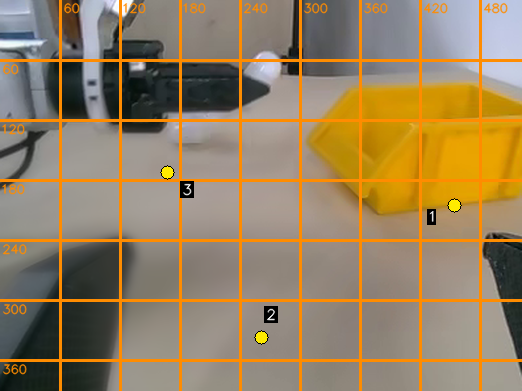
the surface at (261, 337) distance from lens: 28 cm
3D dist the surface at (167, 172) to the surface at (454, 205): 26 cm
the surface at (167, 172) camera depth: 50 cm
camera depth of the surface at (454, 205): 45 cm
